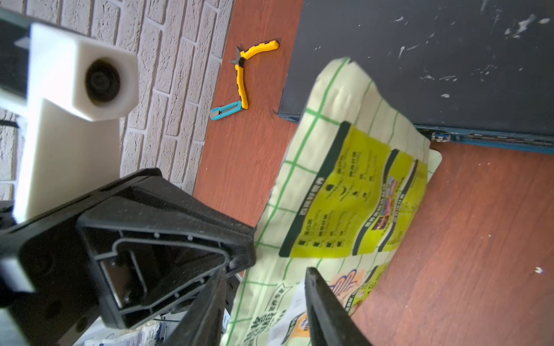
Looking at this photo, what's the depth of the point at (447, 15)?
19.0 cm.
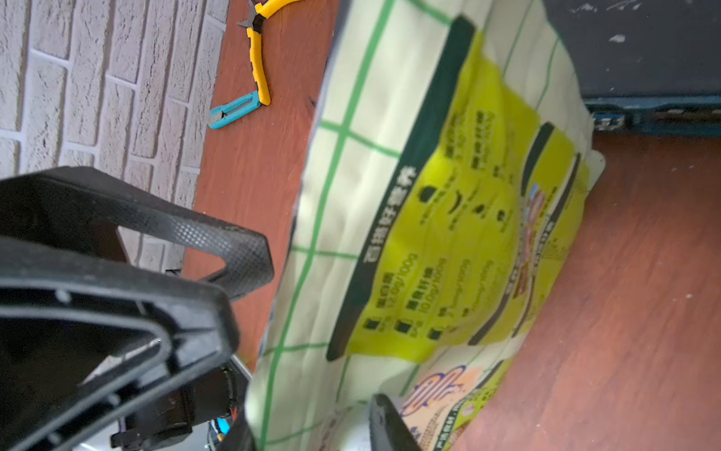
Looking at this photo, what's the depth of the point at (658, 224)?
19.8 cm.
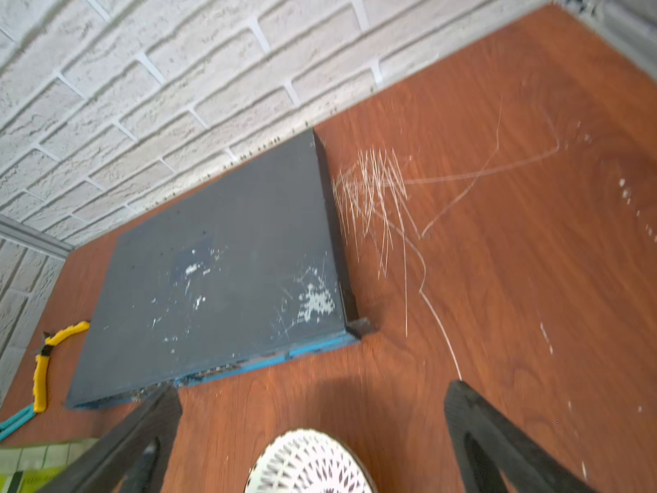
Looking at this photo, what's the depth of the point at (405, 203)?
34.8 cm.
